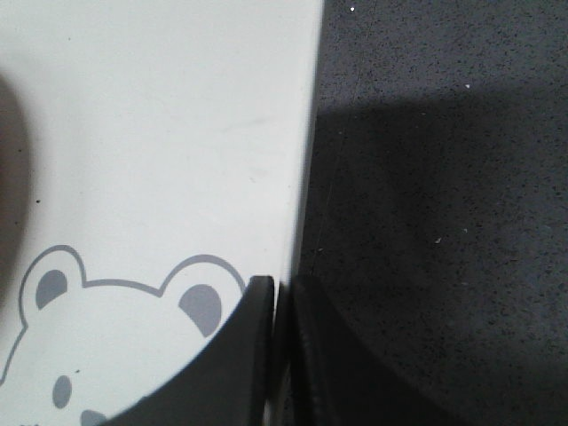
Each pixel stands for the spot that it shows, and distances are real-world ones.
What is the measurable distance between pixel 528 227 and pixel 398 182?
0.08m

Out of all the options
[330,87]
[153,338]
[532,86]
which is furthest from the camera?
[330,87]

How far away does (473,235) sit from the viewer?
26.3cm

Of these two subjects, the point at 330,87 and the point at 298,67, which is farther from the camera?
the point at 330,87

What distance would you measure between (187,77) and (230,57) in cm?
1.9

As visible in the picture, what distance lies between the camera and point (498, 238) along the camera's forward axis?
0.840ft

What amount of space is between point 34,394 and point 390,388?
15.5cm

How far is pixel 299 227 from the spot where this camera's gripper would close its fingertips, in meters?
0.03

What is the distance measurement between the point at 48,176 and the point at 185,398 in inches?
6.32

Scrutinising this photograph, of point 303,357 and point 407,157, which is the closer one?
point 303,357

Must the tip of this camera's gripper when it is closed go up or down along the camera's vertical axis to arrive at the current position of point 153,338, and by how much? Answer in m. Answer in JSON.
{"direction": "down", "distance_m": 0.020}

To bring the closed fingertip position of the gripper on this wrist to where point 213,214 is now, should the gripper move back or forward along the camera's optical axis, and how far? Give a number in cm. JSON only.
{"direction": "forward", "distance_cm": 4.0}

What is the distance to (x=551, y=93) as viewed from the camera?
0.30 meters

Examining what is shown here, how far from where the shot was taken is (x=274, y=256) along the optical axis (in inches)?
5.58

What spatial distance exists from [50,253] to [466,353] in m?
0.21

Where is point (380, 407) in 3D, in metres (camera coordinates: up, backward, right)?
(-0.029, -0.062, 0.013)

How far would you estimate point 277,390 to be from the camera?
0.10m

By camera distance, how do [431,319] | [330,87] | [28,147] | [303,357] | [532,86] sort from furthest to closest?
[330,87], [532,86], [431,319], [28,147], [303,357]

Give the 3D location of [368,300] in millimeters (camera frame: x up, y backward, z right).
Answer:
(-63, -267, 50)

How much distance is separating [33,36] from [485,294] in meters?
0.26

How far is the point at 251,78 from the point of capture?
166 mm

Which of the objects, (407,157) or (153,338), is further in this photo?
(407,157)

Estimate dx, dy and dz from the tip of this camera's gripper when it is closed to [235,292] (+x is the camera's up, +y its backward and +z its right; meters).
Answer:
(-0.002, -0.027, -0.017)

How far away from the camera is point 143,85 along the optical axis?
0.18 meters

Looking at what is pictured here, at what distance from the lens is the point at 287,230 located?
0.14 metres

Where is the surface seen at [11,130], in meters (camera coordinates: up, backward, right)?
(0.030, -0.201, -0.125)

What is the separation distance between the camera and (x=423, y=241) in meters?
0.27
